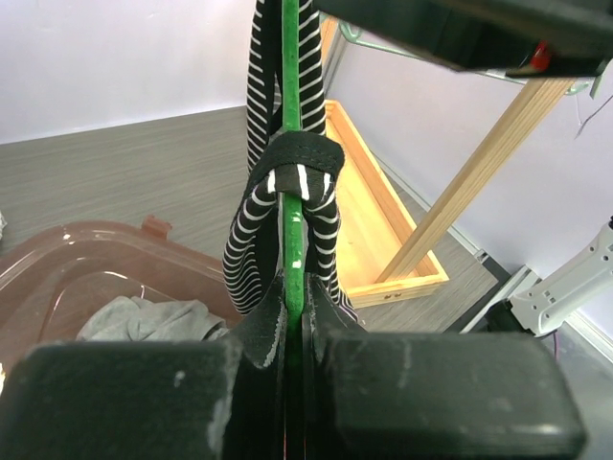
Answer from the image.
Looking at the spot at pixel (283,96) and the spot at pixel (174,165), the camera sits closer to the spot at pixel (283,96).
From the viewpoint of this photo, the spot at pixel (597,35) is 10.1 cm away.
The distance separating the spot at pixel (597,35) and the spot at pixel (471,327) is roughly 67.5 cm.
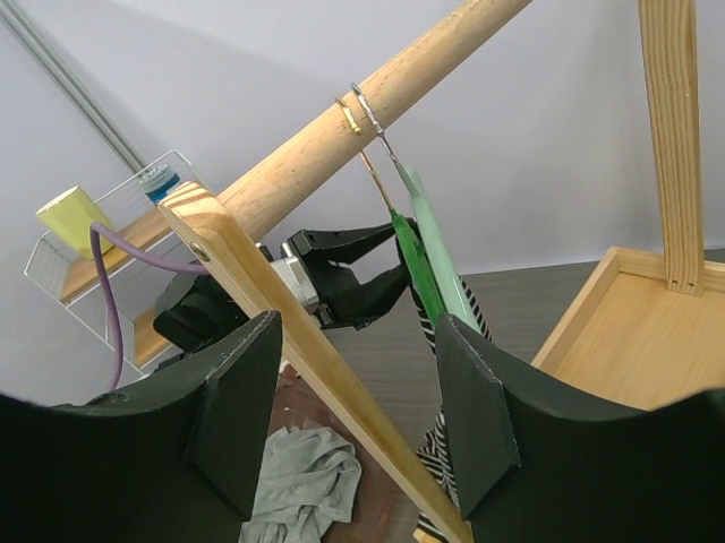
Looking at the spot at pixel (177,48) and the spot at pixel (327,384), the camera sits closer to the spot at pixel (327,384).
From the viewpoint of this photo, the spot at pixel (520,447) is 7.0 cm away.
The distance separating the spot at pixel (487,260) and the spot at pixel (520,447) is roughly 89.5 cm.
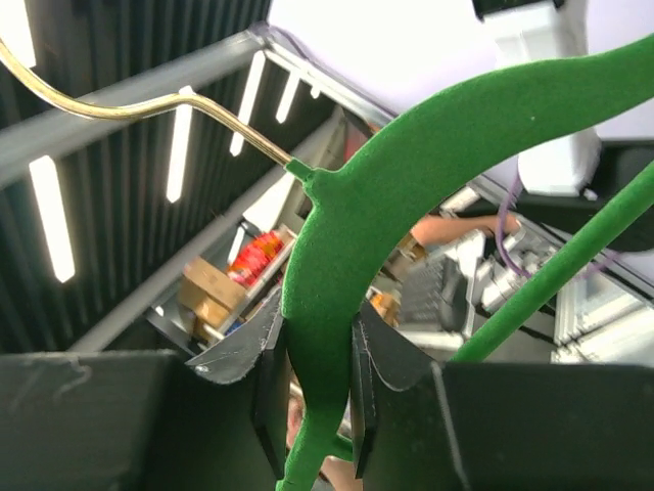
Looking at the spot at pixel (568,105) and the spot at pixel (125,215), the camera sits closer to the spot at pixel (568,105).
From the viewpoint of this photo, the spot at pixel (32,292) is 276.1 cm away.
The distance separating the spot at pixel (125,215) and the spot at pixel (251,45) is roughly 290.0 cm.
